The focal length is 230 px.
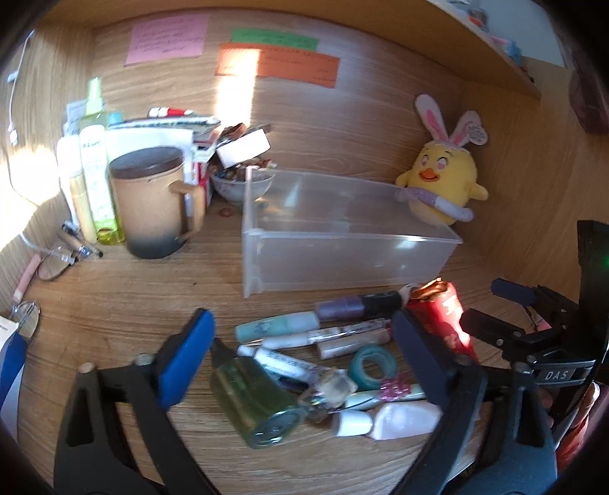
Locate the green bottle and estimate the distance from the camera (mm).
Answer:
[253,399], 105 mm

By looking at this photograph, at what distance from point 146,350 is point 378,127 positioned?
0.508m

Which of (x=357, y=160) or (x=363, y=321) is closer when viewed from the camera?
(x=363, y=321)

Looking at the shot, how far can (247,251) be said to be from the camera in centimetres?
18.8

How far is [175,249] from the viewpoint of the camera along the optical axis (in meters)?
0.247

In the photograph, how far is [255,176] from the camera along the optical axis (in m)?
0.309

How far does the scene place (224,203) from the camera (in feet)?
1.188

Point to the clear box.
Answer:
(342, 262)

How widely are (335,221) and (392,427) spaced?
11.90 inches

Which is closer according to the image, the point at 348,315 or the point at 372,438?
the point at 372,438

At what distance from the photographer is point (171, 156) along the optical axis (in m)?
0.202

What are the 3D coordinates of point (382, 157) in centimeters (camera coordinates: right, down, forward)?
(16.8, -19.1, 45.6)

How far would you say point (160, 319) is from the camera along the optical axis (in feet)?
0.587

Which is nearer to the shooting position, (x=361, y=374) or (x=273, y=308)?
(x=361, y=374)

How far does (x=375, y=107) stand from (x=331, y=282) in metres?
0.358

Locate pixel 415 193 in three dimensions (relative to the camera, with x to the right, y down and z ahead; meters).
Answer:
(0.203, -0.096, 0.384)

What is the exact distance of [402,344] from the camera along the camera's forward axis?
0.089 meters

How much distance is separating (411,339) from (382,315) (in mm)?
139

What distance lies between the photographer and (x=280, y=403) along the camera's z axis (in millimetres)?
104
